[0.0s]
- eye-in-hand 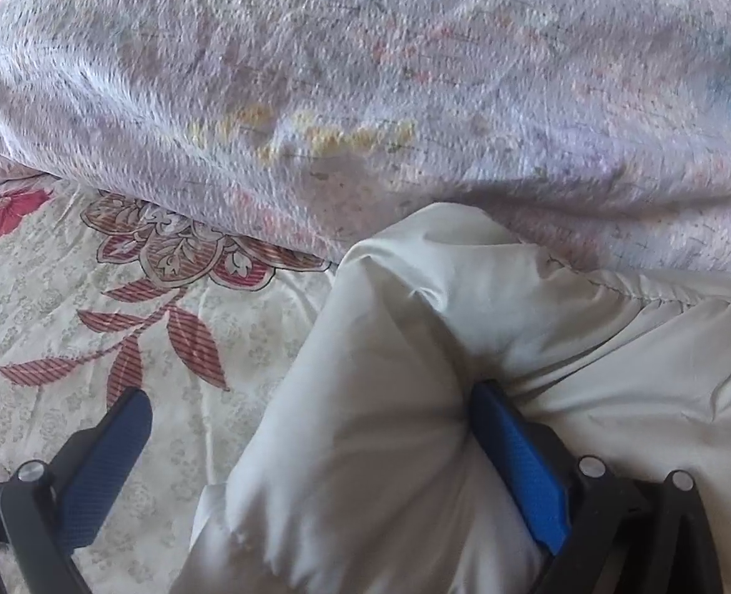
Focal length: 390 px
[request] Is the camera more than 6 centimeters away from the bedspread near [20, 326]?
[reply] Yes.
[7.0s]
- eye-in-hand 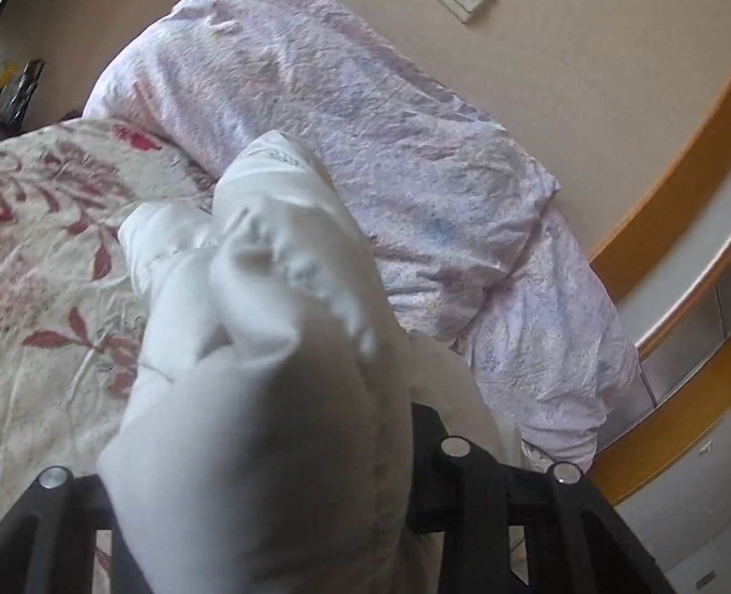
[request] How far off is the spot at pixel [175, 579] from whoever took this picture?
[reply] 4.7 centimeters.
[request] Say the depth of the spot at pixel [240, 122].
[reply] 40.2 centimeters.
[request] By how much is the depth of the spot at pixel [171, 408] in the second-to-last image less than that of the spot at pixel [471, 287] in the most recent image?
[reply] 43.3 centimeters.
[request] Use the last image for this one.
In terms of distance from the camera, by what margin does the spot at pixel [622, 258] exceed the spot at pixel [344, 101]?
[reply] 26.0 centimeters.
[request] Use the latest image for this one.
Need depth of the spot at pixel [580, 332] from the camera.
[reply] 63.4 centimeters.
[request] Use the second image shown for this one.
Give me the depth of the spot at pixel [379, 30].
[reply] 51.8 centimeters.
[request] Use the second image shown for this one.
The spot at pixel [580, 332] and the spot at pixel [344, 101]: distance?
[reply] 56.6 centimeters.
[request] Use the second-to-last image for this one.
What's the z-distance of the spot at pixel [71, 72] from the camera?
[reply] 11.8 centimeters.
